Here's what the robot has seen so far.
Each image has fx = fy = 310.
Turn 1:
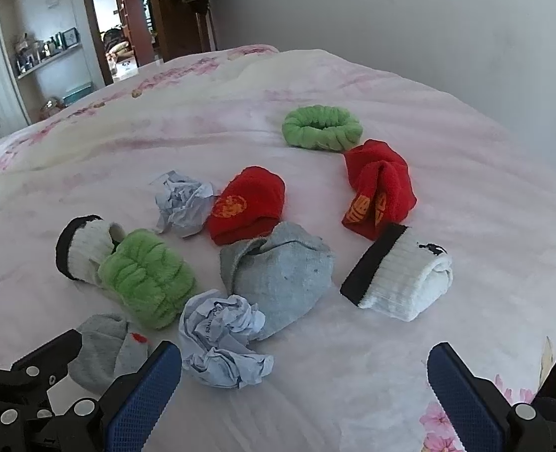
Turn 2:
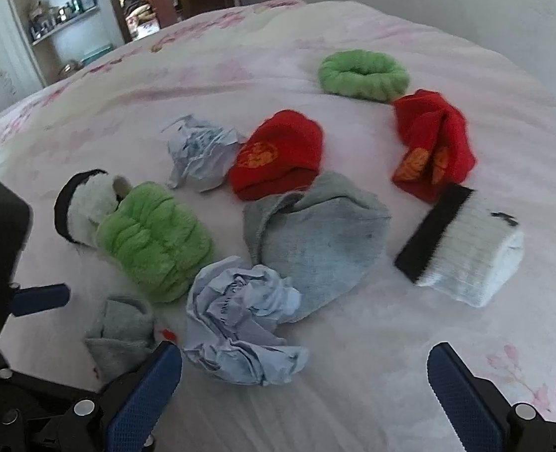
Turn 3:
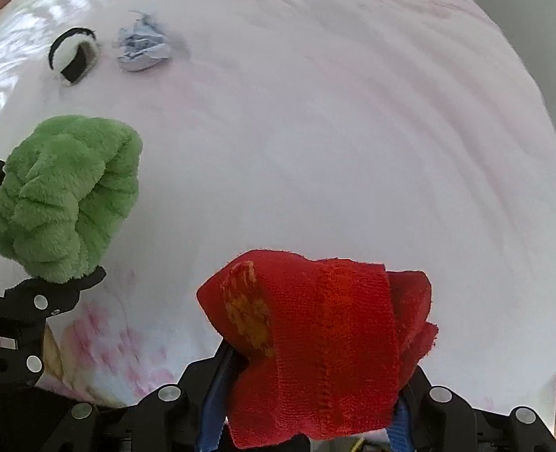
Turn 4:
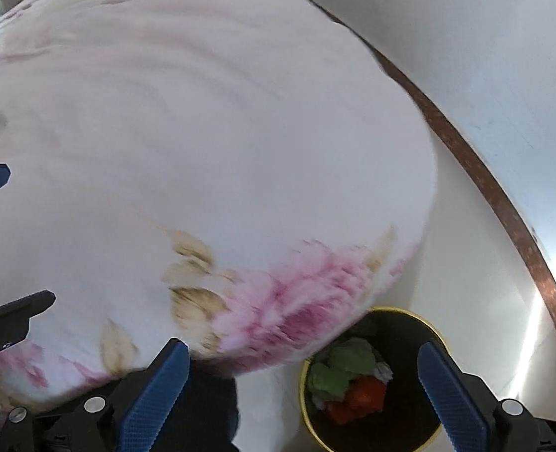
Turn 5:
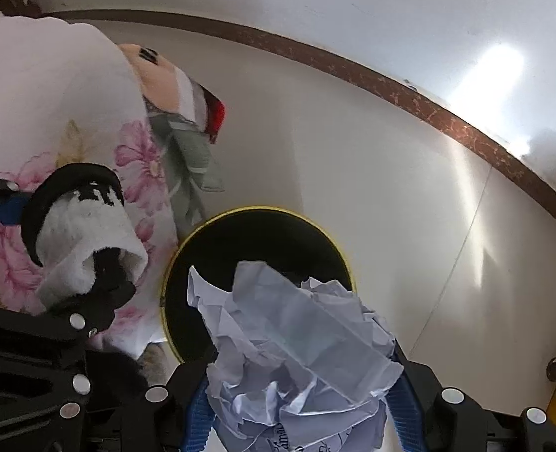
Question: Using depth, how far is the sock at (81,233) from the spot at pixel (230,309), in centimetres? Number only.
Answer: 7.7

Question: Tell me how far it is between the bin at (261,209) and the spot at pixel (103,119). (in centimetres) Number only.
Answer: 24.7

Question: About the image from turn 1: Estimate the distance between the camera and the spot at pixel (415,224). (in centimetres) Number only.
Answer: 26.2

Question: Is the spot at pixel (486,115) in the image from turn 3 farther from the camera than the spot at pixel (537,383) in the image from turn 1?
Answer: yes

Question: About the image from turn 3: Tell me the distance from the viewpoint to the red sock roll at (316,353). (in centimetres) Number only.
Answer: 7.3

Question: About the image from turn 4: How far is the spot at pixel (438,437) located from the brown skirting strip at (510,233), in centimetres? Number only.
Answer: 65.2

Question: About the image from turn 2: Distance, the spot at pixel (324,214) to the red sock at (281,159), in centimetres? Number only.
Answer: 7.6

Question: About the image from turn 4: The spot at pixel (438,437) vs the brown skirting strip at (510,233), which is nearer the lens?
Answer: spot at pixel (438,437)

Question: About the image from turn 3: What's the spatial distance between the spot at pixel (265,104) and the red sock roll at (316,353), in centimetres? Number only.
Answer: 20.4

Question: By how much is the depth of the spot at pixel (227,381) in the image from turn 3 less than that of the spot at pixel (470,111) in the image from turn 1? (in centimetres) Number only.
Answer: 29.4

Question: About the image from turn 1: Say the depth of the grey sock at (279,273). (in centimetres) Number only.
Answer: 19.8

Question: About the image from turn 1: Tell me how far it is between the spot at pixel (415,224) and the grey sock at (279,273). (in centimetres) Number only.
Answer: 14.3

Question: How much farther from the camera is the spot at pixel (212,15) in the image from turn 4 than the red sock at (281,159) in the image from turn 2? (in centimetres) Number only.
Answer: 5.0

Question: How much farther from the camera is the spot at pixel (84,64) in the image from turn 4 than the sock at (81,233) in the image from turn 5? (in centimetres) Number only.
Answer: 16.0

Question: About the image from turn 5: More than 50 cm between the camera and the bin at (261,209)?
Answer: no

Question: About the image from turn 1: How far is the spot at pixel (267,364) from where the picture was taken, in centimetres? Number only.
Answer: 17.3

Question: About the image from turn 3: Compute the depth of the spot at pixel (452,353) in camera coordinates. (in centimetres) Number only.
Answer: 15.3

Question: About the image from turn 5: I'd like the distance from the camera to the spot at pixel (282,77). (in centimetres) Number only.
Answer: 87.7

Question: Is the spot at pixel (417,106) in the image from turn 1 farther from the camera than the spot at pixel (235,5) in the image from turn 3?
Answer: yes

